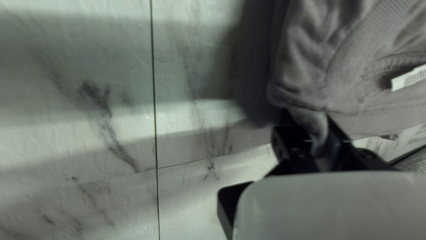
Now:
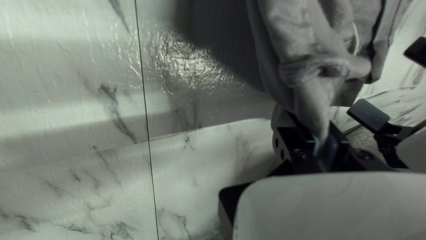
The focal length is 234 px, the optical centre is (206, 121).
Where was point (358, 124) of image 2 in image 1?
[418, 146]
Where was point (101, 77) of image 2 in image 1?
[83, 71]
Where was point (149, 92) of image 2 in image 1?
[162, 98]
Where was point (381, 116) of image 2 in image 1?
out of view
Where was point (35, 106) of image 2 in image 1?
out of view
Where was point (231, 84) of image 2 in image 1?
hidden
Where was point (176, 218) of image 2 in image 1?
out of view
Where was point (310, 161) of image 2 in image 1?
on the gripper
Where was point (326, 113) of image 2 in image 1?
moved
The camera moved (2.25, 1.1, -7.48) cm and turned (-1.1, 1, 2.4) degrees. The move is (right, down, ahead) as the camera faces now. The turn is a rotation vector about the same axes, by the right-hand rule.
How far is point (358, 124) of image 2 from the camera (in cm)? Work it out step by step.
Match in image 1: (418, 146)
Lens distortion: small
Corrected for the turn = (418, 146) rotated by (1.1, -1, -2.4) degrees = (411, 132)
Disparity in x = 411 - 358 = 53 px
Pixels from centre = 411 - 206 = 205 px
Depth = (focal length · move right - pixels from centre · move ahead) / disparity = (234 · 2.25 - 205 · (-7.48)) / 53 = (526.5 - (-1533.4)) / 53 = 2059.9 / 53 = 38.9 cm
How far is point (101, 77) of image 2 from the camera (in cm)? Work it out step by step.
Match in image 1: (83, 71)
Lens distortion: small
Corrected for the turn = (83, 71) rotated by (1.1, -1, -2.4) degrees = (75, 71)
Disparity in x = 75 - 101 = -26 px
Pixels from centre = 75 - 206 = -131 px
Depth = (focal length · move right - pixels from centre · move ahead) / disparity = (234 · 2.25 - (-131) · (-7.48)) / (-26) = (526.5 - 979.88) / (-26) = -453.38 / (-26) = 17.4 cm
